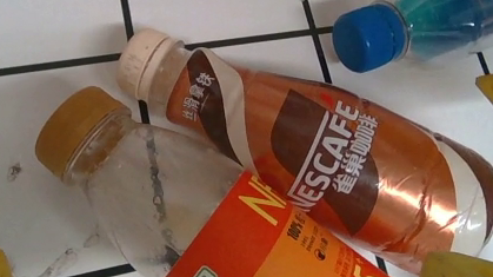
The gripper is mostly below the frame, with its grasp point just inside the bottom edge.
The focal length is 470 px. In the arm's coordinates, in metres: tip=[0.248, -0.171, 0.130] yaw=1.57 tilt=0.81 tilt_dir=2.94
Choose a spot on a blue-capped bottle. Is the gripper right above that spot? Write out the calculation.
Blue-capped bottle: pixel (422, 19)
Where the gripper would land: (171, 268)
Error right in the picture ≈ 0.120 m
Error up in the picture ≈ 0.113 m
Picture right, in the arm's axes = (cos(yaw), sin(yaw)) = (cos(1.57), sin(1.57)) = (0.001, 1.000)
Picture up, in the arm's axes = (-sin(yaw), cos(yaw)) = (-1.000, 0.001)
Move = error right × picture right + error up × picture up = 0.120 × (0.001, 1.000) + 0.113 × (-1.000, 0.001) = (-0.113, 0.120) m
Target = tip + move = (0.248, -0.171) + (-0.113, 0.120) = (0.135, -0.051) m
Length of the move = √((-0.113)² + 0.120²) = 0.165 m
Lined up (within 0.02 m)? 0.165 ≥ 0.02, so no
